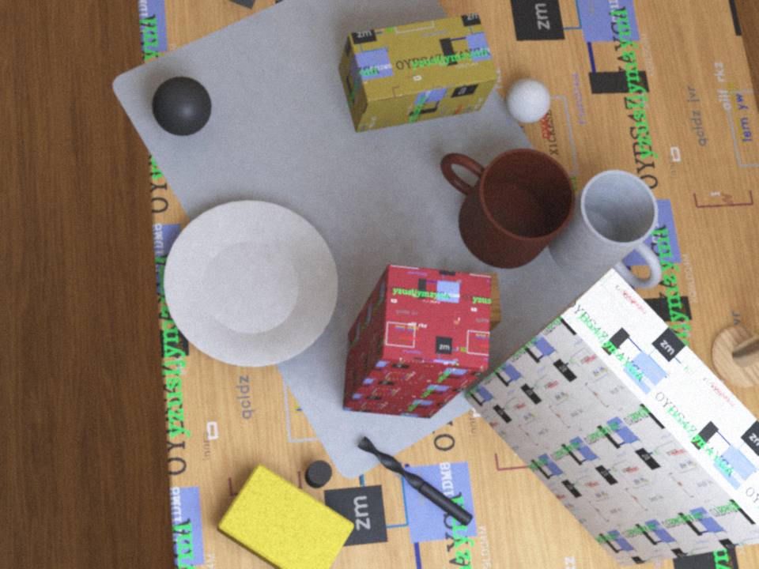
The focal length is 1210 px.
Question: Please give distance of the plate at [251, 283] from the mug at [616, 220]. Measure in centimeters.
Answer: Roughly 33.9 cm.

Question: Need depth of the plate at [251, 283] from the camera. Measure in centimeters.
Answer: Roughly 105.2 cm.

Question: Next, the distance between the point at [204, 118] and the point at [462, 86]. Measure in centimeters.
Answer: Roughly 22.9 cm.

